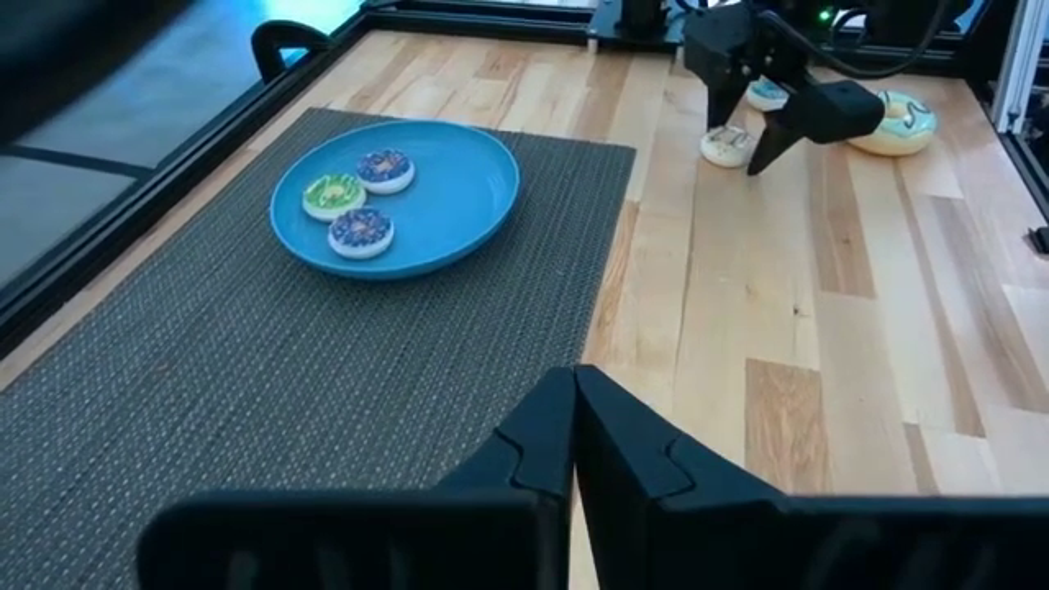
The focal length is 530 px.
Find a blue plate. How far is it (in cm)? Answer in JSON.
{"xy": [453, 205], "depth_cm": 44.3}
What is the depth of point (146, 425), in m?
0.32
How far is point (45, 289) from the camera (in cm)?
38.1
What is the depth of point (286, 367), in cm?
34.5
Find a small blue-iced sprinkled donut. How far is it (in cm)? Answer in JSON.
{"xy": [363, 228], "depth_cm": 40.7}
